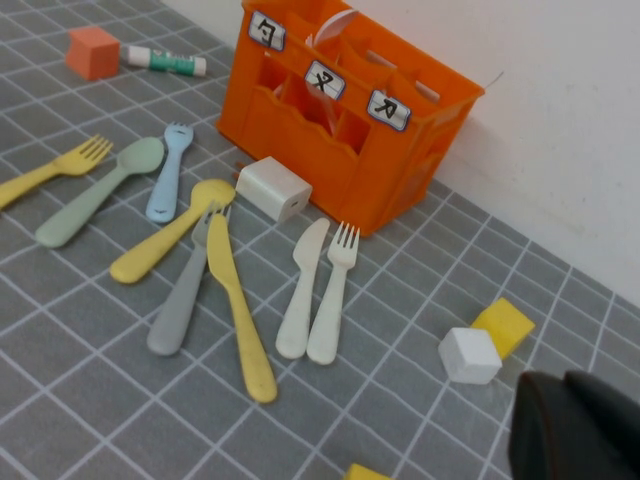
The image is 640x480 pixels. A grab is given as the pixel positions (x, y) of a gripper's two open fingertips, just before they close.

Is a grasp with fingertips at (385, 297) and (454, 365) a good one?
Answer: No

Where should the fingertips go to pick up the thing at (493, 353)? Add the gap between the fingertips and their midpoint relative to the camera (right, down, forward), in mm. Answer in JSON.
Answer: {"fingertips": [[453, 323], [506, 376]], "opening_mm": 56, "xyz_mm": [127, 75, 479]}

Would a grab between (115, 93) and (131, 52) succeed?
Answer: No

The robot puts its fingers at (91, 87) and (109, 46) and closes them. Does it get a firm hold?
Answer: Yes

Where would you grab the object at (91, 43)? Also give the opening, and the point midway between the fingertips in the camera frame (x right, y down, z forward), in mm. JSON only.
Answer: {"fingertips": [[54, 59], [129, 66]], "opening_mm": 70, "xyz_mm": [-218, -186, 594]}

